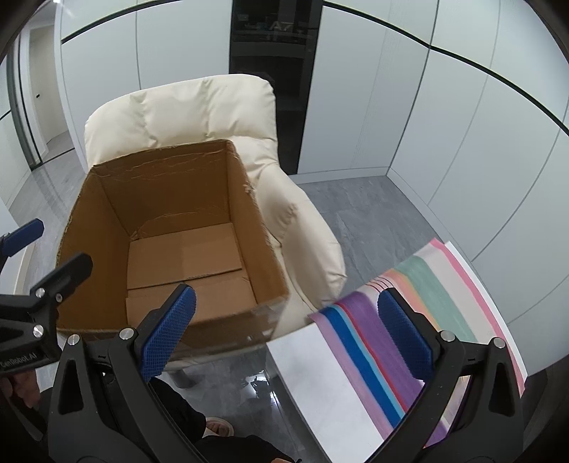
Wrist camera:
Operator: For this photo, is point (348, 261) or point (171, 365) closer to the camera?
Robot: point (171, 365)
Operator: Point (361, 169) is how far from the camera?
Robot: about 1380mm
Operator: depth of point (175, 378)
Robot: about 496mm
